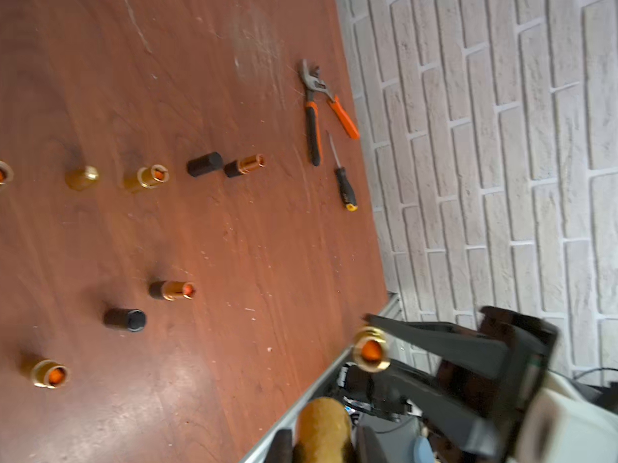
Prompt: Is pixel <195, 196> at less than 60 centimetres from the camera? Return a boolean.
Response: true

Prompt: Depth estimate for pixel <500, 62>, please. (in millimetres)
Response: 629 millimetres

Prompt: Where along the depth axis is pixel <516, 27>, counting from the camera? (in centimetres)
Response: 60.1 centimetres

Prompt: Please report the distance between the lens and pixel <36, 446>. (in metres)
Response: 0.291 metres

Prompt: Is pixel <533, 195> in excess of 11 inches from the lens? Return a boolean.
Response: true

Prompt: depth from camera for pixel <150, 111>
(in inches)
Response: 15.7 inches

